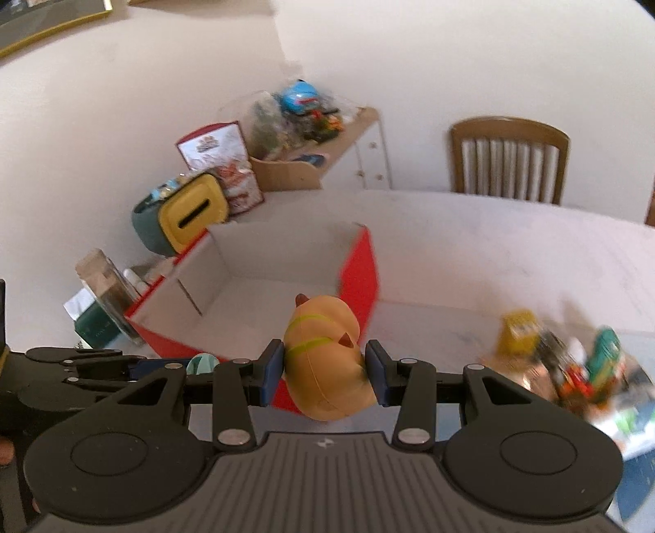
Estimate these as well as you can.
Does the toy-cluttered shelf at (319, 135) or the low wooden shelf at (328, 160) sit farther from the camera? The toy-cluttered shelf is the more distant one.
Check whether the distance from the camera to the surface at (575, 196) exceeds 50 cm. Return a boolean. True
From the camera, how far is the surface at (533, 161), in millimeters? Close to 869 mm.
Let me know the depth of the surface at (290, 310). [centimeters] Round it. Maybe 44 cm.
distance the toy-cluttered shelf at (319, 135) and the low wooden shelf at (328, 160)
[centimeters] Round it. I'd say 20 cm.
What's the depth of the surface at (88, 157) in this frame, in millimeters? Depth: 511 mm.
